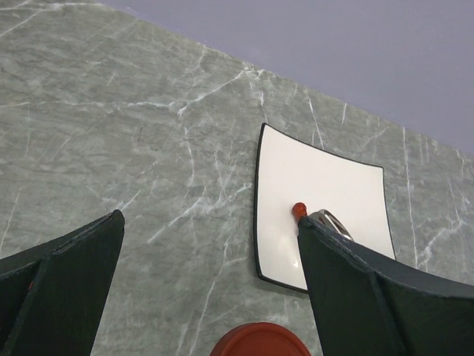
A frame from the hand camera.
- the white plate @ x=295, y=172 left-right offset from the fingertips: Right: 103 millimeters.
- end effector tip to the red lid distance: 191 millimeters.
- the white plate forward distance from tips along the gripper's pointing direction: 198 millimeters.
